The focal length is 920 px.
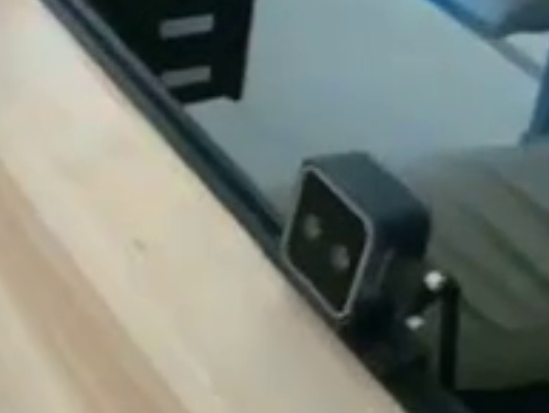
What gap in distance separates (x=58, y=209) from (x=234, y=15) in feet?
1.47

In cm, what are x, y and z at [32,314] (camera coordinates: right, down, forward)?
(-8.6, 3.9, 33.5)

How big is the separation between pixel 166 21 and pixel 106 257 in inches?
17.43

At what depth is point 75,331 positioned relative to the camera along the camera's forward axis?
33.1 centimetres

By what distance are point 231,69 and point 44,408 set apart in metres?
0.56

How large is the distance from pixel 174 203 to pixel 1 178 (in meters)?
0.07

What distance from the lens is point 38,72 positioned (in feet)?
1.54

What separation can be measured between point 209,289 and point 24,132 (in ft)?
0.41

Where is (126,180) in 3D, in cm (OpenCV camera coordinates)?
(-6.3, -1.0, 41.0)

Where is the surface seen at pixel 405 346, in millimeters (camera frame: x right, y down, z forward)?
(48, 51, 330)

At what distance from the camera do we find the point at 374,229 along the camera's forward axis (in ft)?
1.03

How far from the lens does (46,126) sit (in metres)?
0.43

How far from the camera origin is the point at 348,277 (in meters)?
0.33

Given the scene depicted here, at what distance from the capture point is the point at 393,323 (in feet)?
1.09

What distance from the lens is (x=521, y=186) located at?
28.94 inches

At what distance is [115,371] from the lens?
0.32 m

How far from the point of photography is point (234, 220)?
0.40 metres
